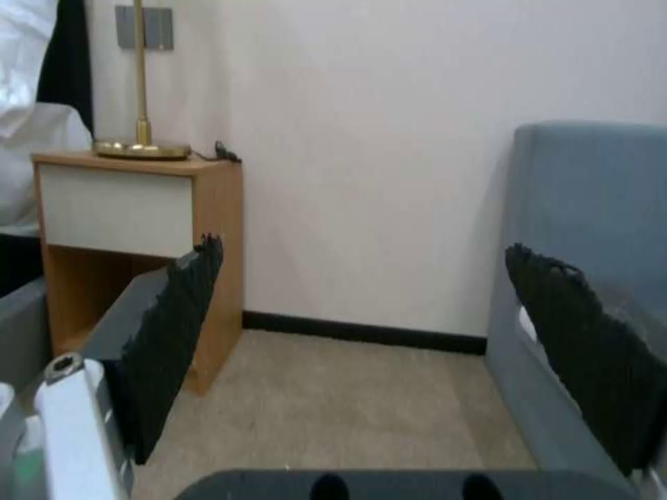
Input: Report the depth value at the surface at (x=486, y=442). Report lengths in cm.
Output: 78.9
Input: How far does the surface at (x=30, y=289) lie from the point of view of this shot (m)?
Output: 0.813
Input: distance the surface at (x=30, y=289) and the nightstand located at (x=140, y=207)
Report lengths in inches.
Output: 13.0
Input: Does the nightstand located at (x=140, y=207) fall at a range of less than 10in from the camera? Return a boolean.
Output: False
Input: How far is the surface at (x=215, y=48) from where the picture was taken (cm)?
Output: 103.4
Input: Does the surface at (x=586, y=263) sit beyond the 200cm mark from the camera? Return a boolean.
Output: False
